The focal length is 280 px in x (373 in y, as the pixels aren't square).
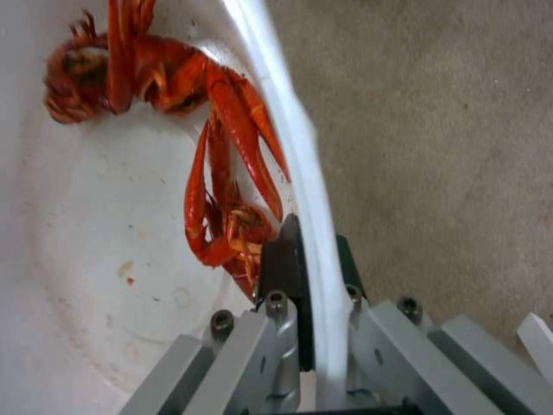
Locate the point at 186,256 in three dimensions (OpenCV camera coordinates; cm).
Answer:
(-6.2, 2.5, 19.1)

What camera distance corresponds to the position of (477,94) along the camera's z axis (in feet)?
1.929

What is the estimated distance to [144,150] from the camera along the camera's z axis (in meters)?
0.187

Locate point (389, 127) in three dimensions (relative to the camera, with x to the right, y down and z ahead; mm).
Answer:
(252, -136, 630)

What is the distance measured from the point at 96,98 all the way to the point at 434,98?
637 mm

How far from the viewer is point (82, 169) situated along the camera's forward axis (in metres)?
0.194

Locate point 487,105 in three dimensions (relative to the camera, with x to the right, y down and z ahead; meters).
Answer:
(0.440, -0.161, 0.587)

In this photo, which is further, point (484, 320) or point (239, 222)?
point (484, 320)

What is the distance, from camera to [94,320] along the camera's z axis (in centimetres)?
20.3

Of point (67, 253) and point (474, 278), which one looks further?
point (474, 278)

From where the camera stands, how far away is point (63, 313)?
0.201 m

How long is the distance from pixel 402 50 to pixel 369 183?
226mm

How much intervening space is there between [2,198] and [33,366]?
8.6 centimetres

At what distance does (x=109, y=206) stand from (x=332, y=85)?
55.5 centimetres

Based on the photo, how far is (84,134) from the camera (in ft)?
0.620

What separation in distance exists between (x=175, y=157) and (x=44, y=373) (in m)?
0.142

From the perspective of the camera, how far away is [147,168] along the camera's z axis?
0.188 m

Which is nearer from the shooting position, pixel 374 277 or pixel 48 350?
pixel 48 350

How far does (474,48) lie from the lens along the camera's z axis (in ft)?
1.899

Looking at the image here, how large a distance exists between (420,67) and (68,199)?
2.138 ft

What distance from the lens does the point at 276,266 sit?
0.113 meters
